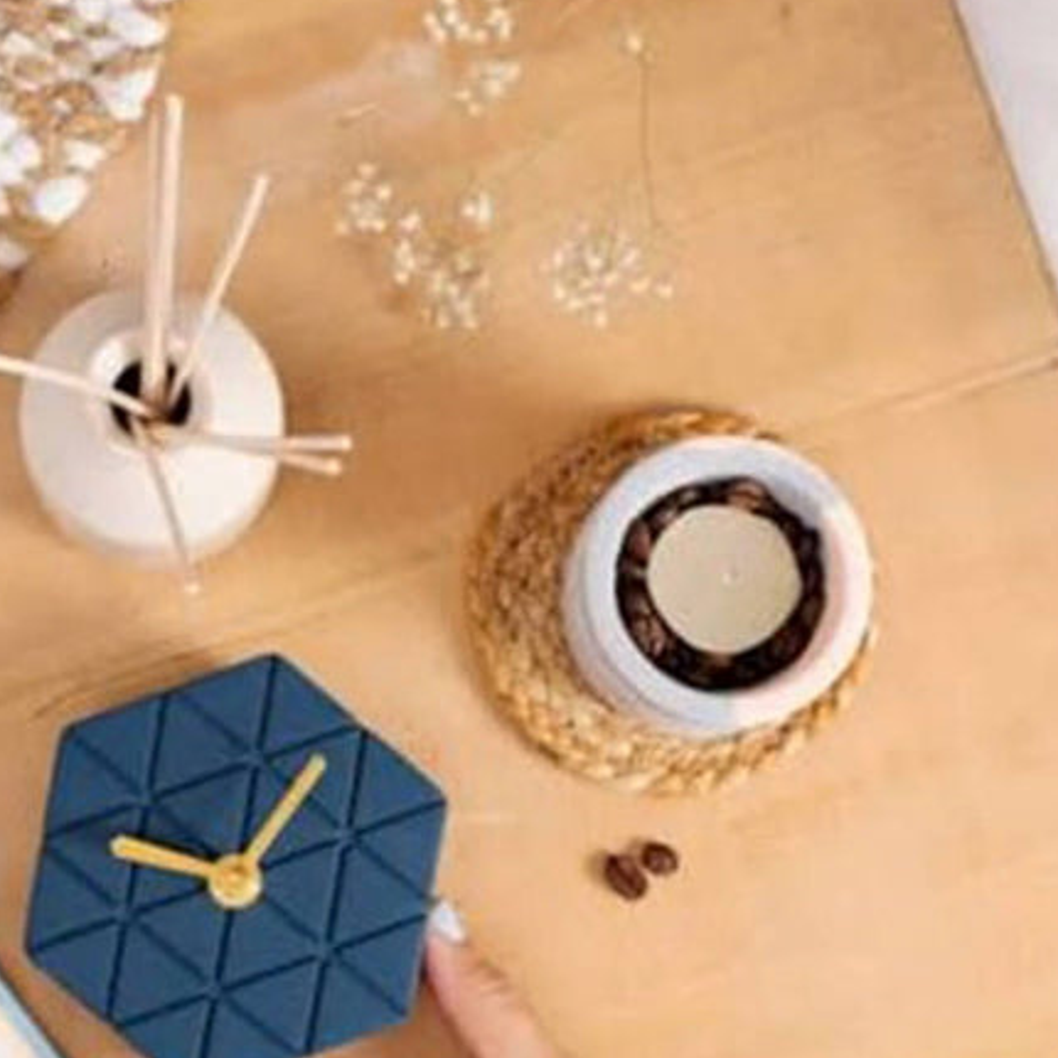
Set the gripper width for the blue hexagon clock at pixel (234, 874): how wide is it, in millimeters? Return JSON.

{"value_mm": 105}

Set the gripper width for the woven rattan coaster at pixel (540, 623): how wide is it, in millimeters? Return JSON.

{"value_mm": 100}

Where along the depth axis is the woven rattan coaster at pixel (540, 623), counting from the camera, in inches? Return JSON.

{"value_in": 36.6}

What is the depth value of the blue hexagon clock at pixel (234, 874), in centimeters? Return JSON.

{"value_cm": 89.7}

